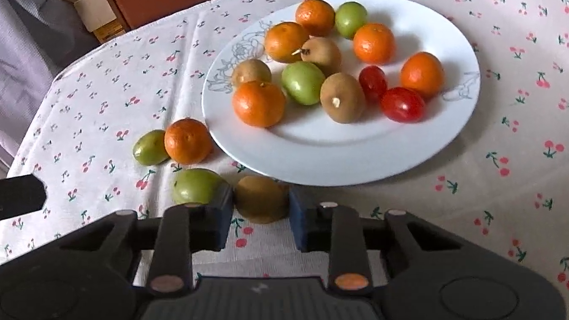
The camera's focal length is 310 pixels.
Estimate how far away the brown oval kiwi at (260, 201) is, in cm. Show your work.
Physical size ≈ 2.3 cm
Endpoints: (260, 224), (262, 176)
Size in the image = √((262 - 260)² + (224 - 176)²) = 48 px
Depth = focal length × physical size / size in the image = 310 × 2.3 / 48 = 14.9 cm
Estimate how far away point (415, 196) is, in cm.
14.7
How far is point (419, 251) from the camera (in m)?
0.06
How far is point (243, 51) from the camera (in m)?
0.27
